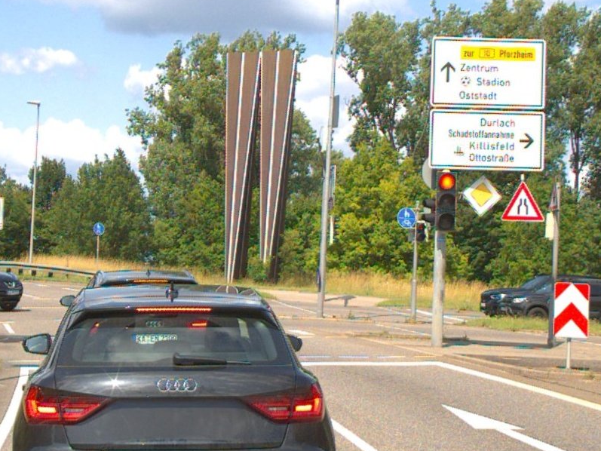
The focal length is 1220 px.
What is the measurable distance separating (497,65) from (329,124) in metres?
11.8

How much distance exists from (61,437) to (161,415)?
517mm

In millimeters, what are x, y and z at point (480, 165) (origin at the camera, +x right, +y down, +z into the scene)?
(3510, -1108, 24387)

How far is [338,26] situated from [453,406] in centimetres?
2365

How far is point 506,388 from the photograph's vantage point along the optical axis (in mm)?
15911

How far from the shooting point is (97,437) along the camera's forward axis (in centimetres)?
597

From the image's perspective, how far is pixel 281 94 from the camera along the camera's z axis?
64813 millimetres

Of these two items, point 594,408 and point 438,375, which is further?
point 438,375

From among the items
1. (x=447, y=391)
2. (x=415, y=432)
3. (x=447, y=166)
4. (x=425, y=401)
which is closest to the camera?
(x=415, y=432)

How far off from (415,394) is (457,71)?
10.9 m

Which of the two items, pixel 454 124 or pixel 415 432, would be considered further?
pixel 454 124

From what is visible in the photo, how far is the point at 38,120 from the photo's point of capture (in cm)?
5993

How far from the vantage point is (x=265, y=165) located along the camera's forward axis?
2550 inches

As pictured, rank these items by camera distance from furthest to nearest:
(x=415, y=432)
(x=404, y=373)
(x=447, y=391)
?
(x=404, y=373) → (x=447, y=391) → (x=415, y=432)

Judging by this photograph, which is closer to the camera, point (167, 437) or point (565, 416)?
point (167, 437)

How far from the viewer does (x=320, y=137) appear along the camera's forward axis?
44.4 m

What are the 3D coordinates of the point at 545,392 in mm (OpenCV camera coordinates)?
(3038, 1990, 15474)

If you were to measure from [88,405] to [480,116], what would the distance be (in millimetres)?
19222

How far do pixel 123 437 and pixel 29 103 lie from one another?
5551cm

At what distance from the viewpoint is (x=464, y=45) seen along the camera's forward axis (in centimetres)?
2457

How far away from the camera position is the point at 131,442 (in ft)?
19.4

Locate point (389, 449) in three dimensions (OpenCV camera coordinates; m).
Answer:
(0.75, 1.83, 10.46)

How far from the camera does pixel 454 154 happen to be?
24400mm
